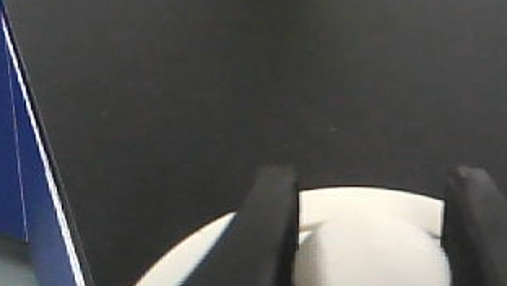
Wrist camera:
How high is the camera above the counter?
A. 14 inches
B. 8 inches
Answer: A. 14 inches
